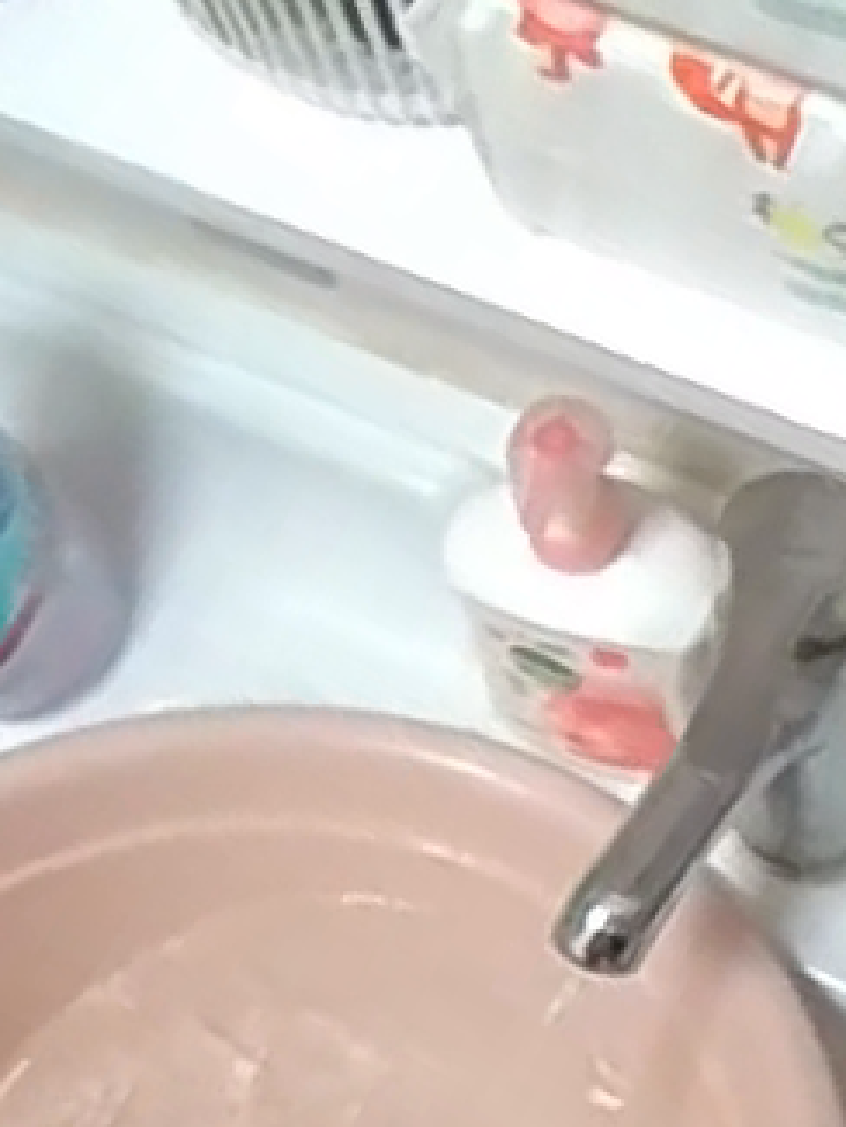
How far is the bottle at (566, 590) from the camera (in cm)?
70.4
